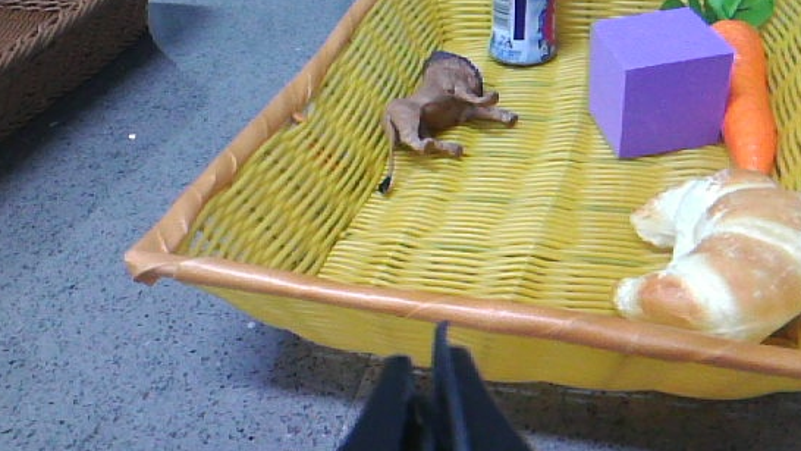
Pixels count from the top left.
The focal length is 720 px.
For grasp planning: is the width of the purple block at [659, 65] less than 4 centimetres? (Y/N)
N

With the croissant at [757, 246] as the fixed target, is the purple block at [659, 65] moved down or up in the image?
down

Looking through the camera, how would the yellow basket at [505, 241] have to move, left/right, up/down and forward/back, to end up at the purple block at [659, 65]?
8.3 centimetres right, 9.2 centimetres up and 2.0 centimetres forward

Does the croissant at [757, 246] need moving right or left to be centred horizontally in the frame?
left

